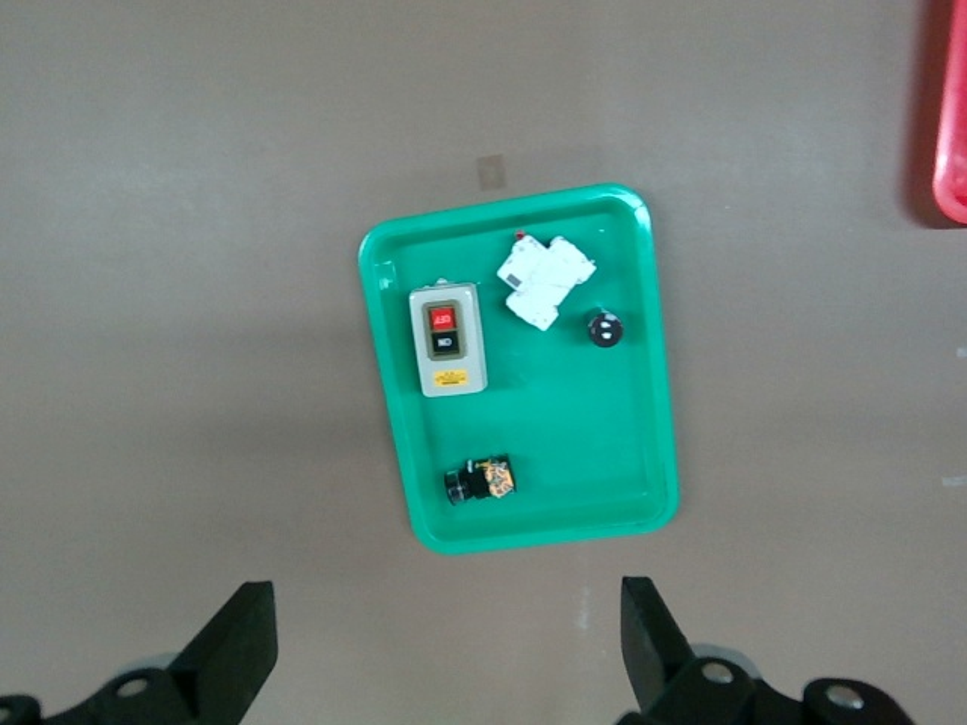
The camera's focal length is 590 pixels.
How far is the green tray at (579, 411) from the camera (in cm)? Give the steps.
Physical size ≈ 32.8 cm
Edges: (498, 202), (546, 543)
Size in the image = √((546 - 498)² + (543 - 202)²) = 344 px
Distance = focal length · physical size / size in the image = 590 · 32.8 / 344 = 56.3 cm
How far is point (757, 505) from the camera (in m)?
0.58
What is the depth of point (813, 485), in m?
0.57
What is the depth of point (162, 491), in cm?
63.0
